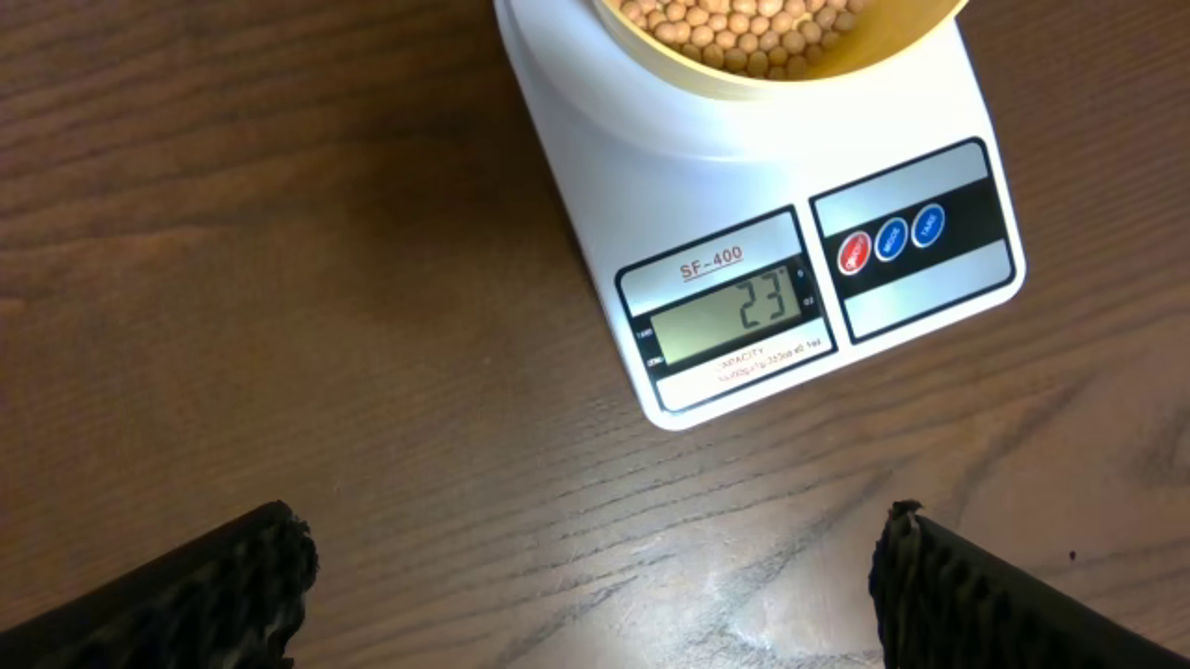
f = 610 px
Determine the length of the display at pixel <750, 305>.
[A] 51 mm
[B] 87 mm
[A] 51 mm
